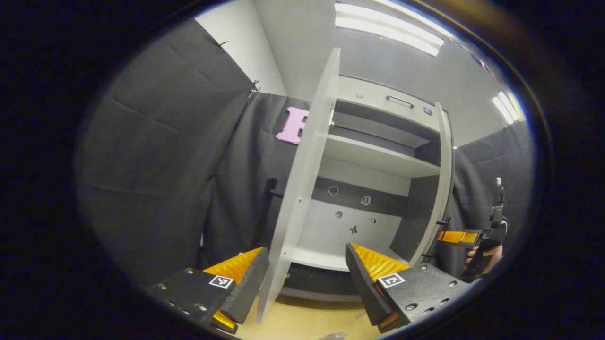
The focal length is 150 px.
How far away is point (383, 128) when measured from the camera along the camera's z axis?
1.904 feet

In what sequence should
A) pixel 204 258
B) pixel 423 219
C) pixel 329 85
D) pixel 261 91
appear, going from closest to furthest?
pixel 329 85 → pixel 423 219 → pixel 204 258 → pixel 261 91

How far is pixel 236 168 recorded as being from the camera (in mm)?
944

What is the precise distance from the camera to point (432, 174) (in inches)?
18.38

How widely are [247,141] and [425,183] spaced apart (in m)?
1.106

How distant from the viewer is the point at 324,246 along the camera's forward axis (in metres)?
0.612

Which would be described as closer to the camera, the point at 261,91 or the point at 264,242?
the point at 264,242

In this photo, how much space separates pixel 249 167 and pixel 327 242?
2.328ft

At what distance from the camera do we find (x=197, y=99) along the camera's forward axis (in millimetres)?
639

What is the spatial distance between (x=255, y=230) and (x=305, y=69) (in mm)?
2498

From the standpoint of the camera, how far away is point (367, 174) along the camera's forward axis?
2.271ft

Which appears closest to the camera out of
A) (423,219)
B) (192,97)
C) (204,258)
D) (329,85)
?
(329,85)

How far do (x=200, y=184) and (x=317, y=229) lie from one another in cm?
75.3

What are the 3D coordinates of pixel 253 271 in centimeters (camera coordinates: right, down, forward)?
(-4.1, 9.3, 9.6)

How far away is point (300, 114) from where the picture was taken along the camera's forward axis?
1.105m

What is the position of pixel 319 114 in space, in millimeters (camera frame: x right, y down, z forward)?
(23, -91, 191)

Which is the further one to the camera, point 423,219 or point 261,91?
point 261,91

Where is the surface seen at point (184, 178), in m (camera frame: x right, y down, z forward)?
(-0.671, 0.034, 0.670)

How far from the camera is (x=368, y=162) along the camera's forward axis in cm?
63.0

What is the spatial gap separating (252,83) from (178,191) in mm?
1142

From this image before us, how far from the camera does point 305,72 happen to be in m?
1.937

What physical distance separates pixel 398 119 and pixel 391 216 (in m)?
0.530
